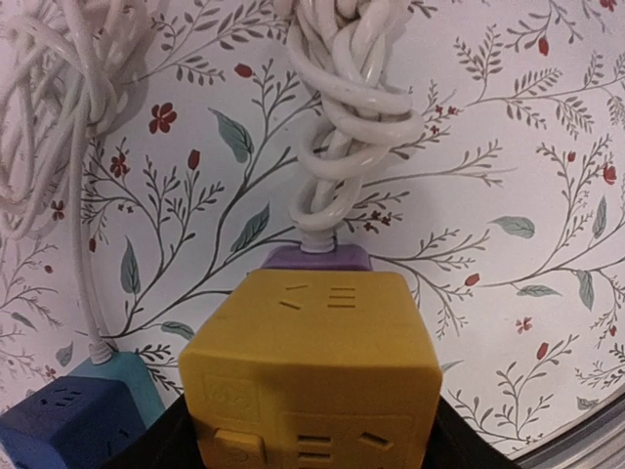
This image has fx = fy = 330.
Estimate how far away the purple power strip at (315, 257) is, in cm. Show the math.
Physical size ≈ 4.3 cm
Edges: (268, 257), (368, 257)
Apparent size = 368 - 268 = 100 px
Distance = focal length · physical size / apparent size = 330 · 4.3 / 100 = 14.2 cm
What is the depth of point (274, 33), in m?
0.141
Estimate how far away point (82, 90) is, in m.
0.130
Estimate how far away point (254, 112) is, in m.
0.148
